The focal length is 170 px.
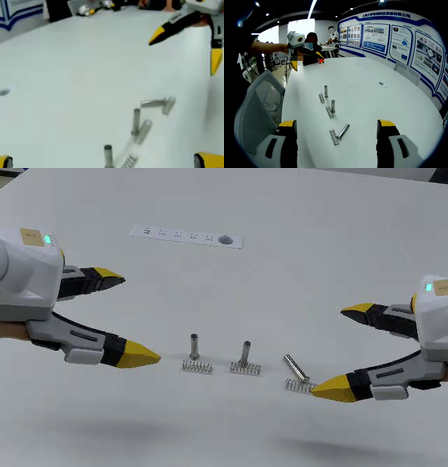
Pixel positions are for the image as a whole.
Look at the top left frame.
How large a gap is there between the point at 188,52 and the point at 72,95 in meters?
0.475

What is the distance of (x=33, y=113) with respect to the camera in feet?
1.194

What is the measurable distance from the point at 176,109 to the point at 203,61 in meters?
0.298

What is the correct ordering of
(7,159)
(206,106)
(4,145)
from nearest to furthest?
(7,159) < (4,145) < (206,106)

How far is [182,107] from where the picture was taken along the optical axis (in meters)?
0.367

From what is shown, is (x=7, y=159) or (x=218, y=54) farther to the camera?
(x=218, y=54)

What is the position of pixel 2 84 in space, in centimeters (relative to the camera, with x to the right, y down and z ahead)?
(-35.8, 0.3, 48.1)

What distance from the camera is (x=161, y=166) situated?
9.85 inches

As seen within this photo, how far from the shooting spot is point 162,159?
26.1cm

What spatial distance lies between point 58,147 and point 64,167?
44 millimetres

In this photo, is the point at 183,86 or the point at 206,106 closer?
the point at 206,106

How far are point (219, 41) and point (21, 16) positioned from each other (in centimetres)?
244.0

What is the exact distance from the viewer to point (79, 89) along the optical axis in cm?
44.3

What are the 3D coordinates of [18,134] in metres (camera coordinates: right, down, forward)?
(-0.192, 0.107, 0.311)

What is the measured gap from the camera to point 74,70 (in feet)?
1.757

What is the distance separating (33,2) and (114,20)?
166.4cm

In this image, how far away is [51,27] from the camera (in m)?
1.099

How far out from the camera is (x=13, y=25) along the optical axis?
1.970 m

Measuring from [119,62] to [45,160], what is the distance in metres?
0.391

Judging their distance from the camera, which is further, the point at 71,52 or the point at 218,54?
the point at 71,52

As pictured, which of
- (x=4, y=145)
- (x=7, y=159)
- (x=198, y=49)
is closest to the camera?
(x=7, y=159)

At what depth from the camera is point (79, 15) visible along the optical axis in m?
1.358

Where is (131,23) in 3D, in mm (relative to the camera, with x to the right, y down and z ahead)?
(124, -384, 1039)
